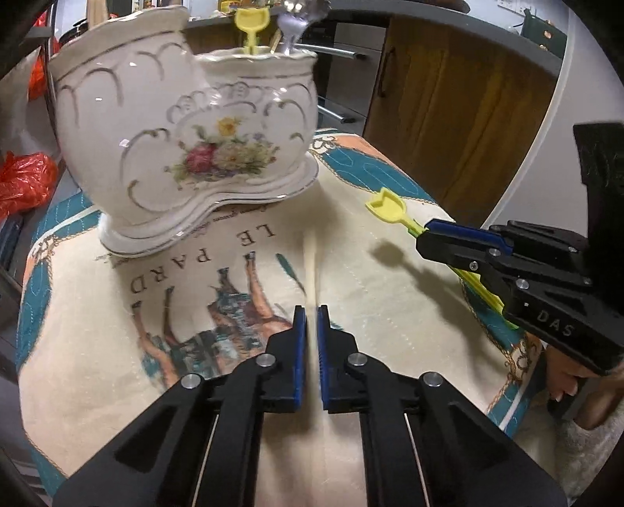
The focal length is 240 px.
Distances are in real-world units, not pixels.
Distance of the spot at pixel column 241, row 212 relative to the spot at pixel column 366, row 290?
4.4 in.

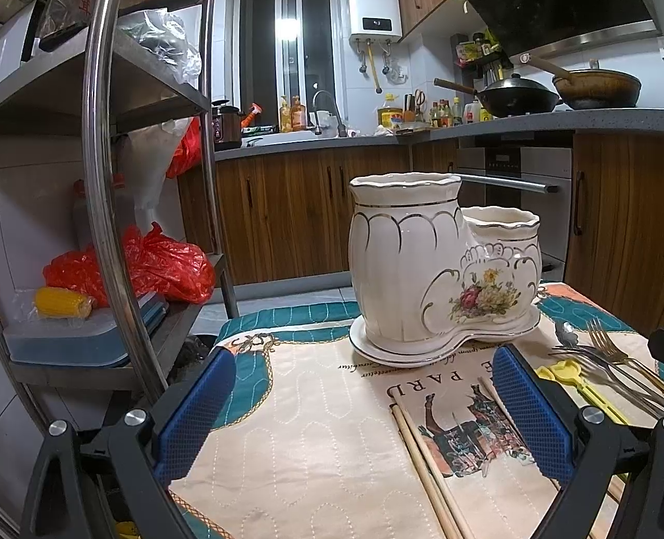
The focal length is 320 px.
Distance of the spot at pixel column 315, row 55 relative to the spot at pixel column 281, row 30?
13.2 in.

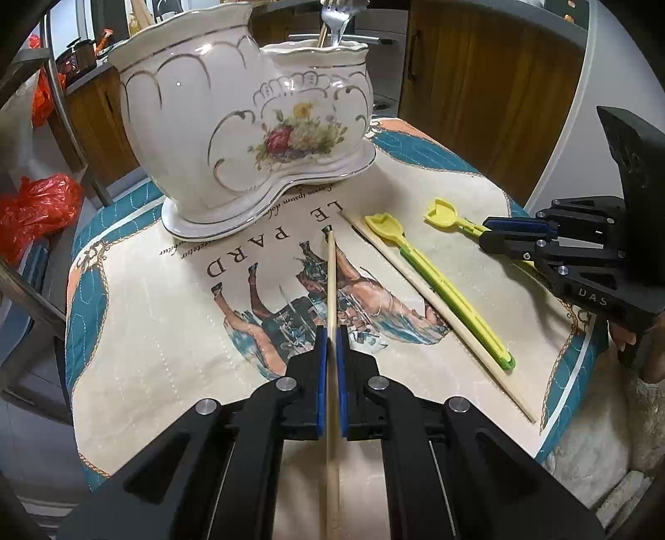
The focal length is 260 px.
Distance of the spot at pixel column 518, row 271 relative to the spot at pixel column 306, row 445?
7.3 in.

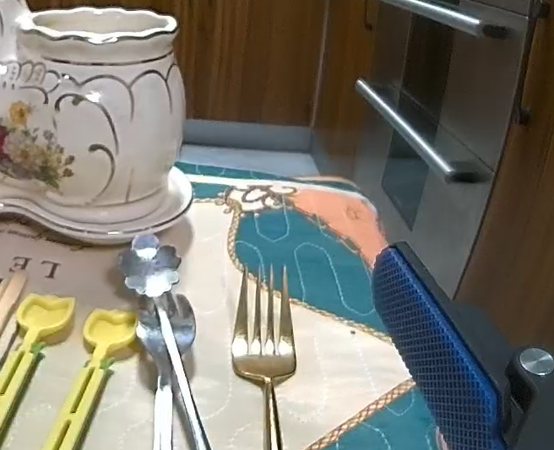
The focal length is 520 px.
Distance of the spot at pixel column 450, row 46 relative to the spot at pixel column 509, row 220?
12.5 in.

